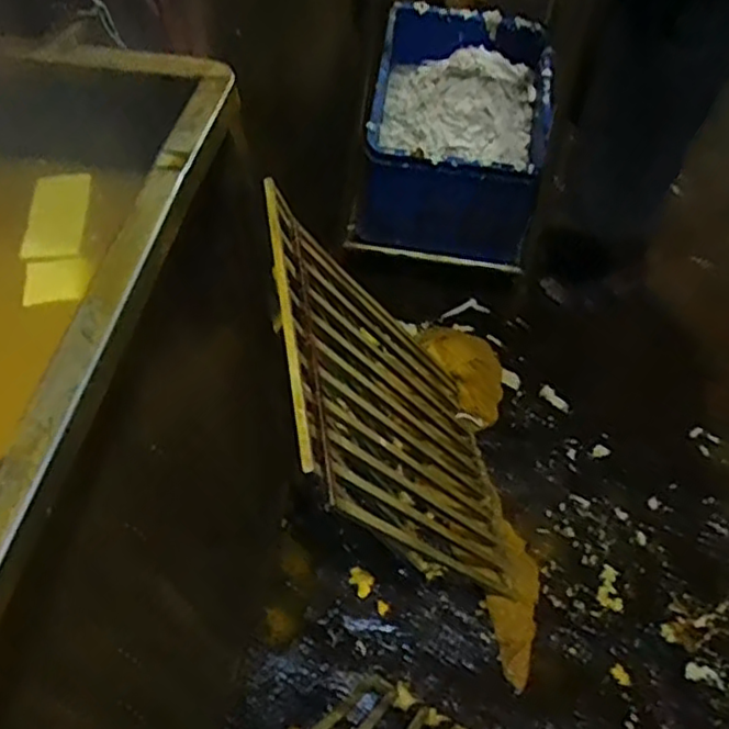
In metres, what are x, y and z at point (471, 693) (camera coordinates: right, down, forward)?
(0.184, 0.565, 1.249)

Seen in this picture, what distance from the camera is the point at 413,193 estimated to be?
58.15 inches

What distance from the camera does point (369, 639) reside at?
1.287m

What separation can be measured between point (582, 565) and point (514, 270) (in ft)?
2.086

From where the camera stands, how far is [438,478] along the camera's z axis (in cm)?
122.3

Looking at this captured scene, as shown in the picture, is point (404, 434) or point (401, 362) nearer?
point (404, 434)

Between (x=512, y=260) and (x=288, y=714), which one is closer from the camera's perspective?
(x=288, y=714)

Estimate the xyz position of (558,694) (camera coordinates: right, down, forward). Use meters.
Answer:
(0.333, 0.566, 1.245)

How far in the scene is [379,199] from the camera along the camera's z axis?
1.516 metres

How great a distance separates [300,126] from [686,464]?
104.2 centimetres

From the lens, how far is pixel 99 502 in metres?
0.589

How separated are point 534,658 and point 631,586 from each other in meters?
0.231

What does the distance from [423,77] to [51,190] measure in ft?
3.622

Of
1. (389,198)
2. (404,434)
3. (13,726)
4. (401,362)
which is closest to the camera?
(13,726)

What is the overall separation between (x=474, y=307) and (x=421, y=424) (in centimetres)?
53.0

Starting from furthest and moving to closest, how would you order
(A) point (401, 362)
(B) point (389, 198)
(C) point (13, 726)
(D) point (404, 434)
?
(B) point (389, 198)
(A) point (401, 362)
(D) point (404, 434)
(C) point (13, 726)

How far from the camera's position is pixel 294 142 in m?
1.527

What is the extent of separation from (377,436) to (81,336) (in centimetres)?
60.8

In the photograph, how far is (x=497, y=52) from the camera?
1.687m

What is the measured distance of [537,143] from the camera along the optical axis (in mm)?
1529

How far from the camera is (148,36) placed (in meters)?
0.802

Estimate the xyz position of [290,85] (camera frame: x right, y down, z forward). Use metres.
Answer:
(-0.148, -0.559, 1.458)

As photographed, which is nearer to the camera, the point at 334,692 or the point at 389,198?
the point at 334,692
